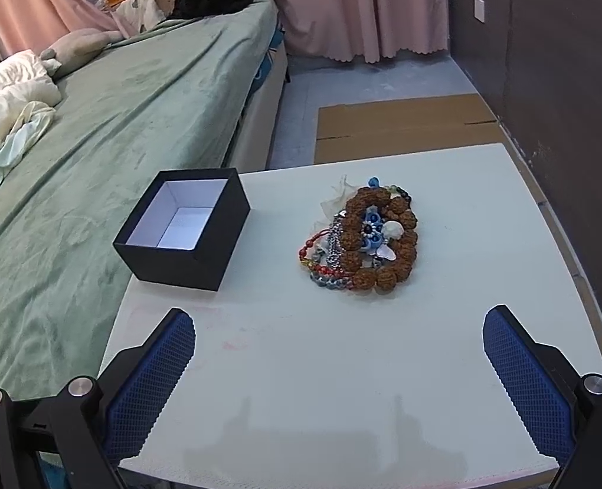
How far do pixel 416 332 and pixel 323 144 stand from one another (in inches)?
42.38

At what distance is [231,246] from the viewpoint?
37.3 cm

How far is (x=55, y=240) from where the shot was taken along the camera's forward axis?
0.46 m

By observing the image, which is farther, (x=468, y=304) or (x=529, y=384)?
(x=468, y=304)

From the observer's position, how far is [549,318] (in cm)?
24.4

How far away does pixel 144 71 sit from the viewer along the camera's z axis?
959 mm

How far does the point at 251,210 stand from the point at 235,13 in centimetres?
119.5

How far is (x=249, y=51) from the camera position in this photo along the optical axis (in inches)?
37.36

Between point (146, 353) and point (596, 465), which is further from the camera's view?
point (146, 353)

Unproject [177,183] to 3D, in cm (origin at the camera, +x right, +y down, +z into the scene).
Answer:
(-14.6, -6.9, 40.7)

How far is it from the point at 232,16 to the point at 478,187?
1.26m

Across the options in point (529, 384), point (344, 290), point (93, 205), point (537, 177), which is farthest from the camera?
point (537, 177)

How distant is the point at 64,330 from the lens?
34.9 centimetres

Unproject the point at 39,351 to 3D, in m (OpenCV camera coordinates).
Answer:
(-0.311, 0.134, 0.334)

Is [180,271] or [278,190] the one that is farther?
[278,190]

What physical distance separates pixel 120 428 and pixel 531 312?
0.976ft

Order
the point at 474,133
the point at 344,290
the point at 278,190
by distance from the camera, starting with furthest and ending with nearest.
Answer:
the point at 474,133 > the point at 278,190 > the point at 344,290

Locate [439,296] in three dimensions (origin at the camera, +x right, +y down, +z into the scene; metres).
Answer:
(0.117, 0.046, 0.292)

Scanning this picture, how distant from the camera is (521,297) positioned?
26.6cm

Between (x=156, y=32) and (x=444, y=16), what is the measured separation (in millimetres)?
1342

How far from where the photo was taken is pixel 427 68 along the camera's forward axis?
4.994 ft

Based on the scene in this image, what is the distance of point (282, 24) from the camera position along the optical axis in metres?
1.48

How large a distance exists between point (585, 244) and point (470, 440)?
748 millimetres
